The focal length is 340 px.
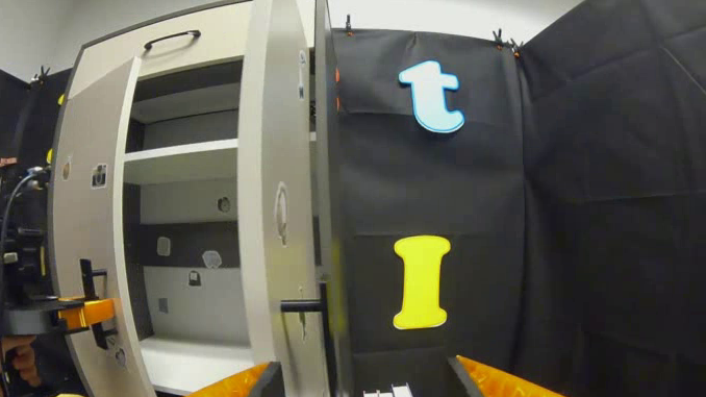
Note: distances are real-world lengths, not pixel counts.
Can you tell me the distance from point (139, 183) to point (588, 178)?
2.767ft

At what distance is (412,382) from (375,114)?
734mm

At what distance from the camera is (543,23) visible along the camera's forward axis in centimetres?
83.2

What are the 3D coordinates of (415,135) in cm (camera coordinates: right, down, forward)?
(14.4, -16.4, 74.7)

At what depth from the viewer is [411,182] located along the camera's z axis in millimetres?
736

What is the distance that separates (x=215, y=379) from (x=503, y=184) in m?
0.744

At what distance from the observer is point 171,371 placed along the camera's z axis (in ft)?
1.172

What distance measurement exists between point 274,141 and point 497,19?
3.346 ft

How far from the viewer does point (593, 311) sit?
496 mm

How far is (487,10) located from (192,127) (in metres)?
0.927

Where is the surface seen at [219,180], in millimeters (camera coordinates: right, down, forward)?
(-221, -35, 521)

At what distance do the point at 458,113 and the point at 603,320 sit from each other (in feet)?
2.018

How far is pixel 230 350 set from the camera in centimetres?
44.9

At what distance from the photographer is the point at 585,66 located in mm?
523

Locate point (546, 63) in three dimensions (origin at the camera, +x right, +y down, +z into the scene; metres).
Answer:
(0.473, -0.387, 0.663)

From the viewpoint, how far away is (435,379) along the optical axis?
69.0cm

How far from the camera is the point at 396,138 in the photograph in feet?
2.437

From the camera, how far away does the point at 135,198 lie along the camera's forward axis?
1.625ft

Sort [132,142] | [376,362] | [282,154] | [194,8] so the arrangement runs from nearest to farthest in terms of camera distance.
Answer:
[282,154]
[194,8]
[132,142]
[376,362]

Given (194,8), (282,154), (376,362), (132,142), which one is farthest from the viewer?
(376,362)

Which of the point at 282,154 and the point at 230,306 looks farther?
the point at 230,306

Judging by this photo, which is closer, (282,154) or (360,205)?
(282,154)

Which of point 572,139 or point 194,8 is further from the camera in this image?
point 572,139
